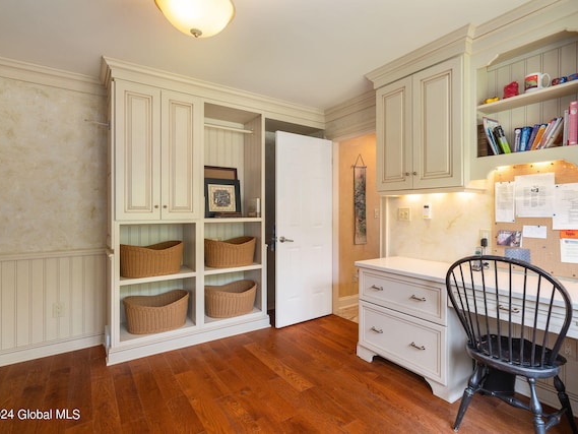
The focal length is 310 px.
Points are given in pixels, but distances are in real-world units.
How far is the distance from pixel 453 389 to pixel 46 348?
10.4 feet

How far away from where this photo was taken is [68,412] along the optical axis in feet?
6.34

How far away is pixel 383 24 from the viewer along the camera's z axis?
6.43 feet

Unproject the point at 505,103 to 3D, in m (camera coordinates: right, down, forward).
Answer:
(1.40, -0.73, 1.94)

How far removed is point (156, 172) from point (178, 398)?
1.74 meters

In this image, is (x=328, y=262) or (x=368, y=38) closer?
(x=368, y=38)

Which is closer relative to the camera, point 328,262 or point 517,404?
point 517,404

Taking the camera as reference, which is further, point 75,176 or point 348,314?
point 348,314

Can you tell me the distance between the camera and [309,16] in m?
1.87

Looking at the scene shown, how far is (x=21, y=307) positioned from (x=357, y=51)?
3327 mm

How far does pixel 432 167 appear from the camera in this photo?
223 cm

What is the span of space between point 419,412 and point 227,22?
2447 millimetres

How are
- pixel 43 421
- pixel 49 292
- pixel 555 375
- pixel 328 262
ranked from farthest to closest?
pixel 328 262 → pixel 49 292 → pixel 43 421 → pixel 555 375

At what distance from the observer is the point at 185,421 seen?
5.98ft

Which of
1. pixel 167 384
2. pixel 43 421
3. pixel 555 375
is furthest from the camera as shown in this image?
pixel 167 384

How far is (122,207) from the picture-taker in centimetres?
256

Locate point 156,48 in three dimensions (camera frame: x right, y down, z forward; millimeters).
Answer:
(-952, -1222, 2295)

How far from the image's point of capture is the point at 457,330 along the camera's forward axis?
1.98 metres

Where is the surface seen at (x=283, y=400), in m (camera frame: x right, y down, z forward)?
(-0.03, 1.18, 1.99)

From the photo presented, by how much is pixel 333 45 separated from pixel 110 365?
2.95 meters

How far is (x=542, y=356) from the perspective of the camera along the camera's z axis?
1385 millimetres

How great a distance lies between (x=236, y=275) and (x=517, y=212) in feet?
8.89

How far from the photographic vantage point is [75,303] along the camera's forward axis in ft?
9.20
